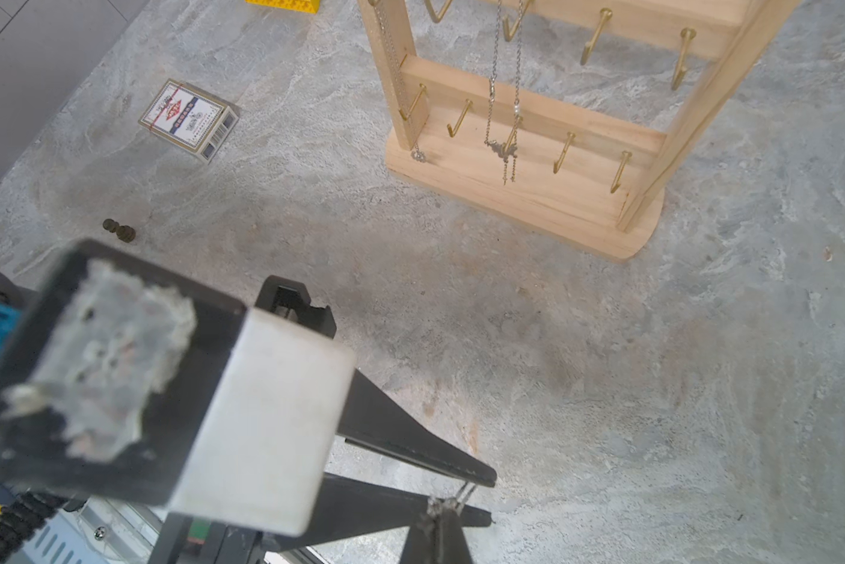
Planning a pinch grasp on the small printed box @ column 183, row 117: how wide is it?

About 6.0cm across.

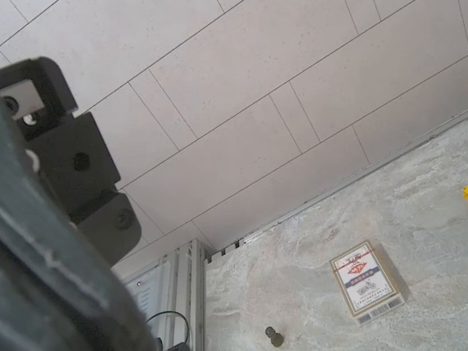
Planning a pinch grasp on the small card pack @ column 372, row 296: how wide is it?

About 5.9cm across.

